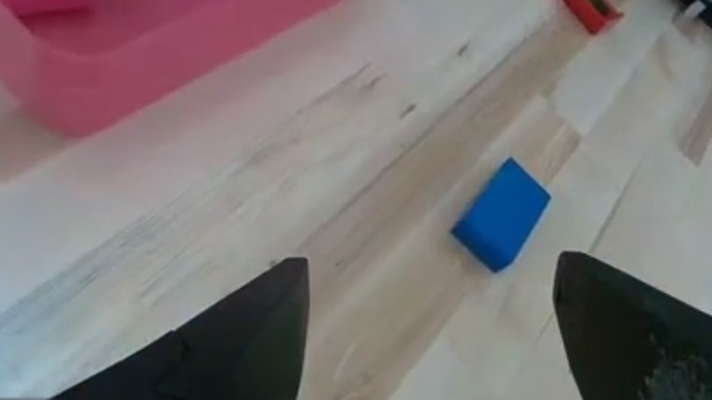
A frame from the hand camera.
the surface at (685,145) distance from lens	464 millimeters
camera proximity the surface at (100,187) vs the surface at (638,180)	The surface at (100,187)
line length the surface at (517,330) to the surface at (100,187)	218 millimeters
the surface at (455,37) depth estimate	405 millimeters
